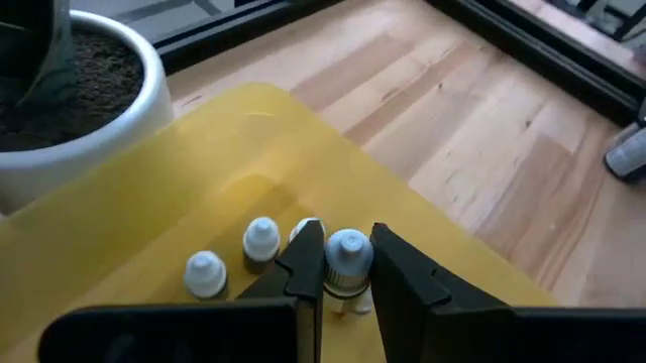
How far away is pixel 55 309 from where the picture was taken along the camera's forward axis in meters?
0.16

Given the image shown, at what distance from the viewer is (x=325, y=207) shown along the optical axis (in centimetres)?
21.3

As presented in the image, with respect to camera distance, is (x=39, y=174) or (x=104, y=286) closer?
(x=39, y=174)

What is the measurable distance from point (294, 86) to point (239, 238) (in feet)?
0.46

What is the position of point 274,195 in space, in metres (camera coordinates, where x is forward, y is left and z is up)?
(0.211, 0.033, -0.007)

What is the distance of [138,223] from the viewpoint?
18.1cm

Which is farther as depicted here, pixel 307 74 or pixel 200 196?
pixel 307 74

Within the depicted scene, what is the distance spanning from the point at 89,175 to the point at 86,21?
80mm

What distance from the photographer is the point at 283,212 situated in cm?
20.5

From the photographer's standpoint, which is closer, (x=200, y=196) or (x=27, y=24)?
(x=27, y=24)

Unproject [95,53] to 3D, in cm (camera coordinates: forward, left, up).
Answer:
(15.2, 10.8, 6.1)

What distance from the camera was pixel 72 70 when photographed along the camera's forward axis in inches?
5.17

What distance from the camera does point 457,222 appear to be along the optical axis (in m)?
0.23

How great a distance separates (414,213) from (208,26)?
0.22 m

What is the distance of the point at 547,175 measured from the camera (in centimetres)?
27.3

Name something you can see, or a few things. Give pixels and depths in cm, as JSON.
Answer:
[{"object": "white pot", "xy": [71, 112], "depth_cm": 13.3}]

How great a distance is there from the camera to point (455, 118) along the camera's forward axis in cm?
28.8

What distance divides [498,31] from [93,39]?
14.97 inches
